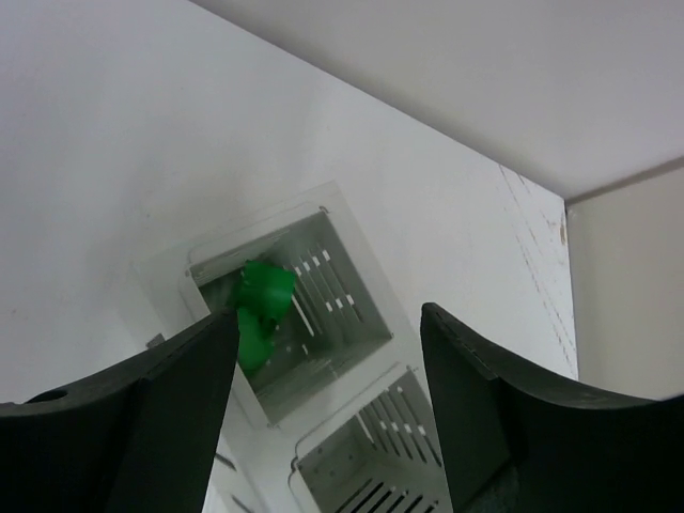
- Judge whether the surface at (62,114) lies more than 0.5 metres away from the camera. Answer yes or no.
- no
